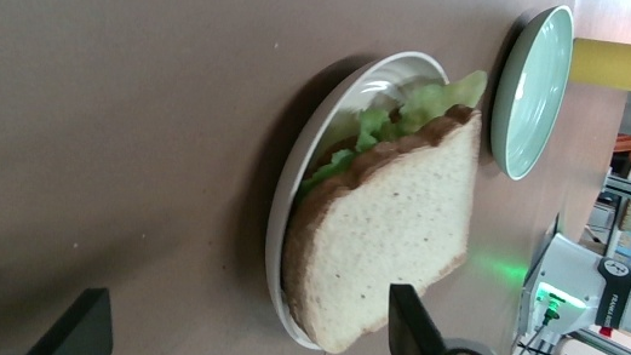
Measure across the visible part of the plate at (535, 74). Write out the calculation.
Real size ≈ 18.8 cm
Opposite edges: (504, 171), (559, 6)
Size in the image = √((559 − 504)² + (171 − 6)²) = 174 px
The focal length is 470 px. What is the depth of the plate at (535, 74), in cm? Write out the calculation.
Distance = focal length × real size ÷ size in the image = 470 × 18.8 ÷ 174 = 50.8 cm
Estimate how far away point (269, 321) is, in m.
0.292
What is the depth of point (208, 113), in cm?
21.5
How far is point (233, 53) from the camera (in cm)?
21.7
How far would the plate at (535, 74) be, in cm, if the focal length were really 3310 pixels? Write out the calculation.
Distance = focal length × real size ÷ size in the image = 3310 × 18.8 ÷ 174 = 357.6 cm
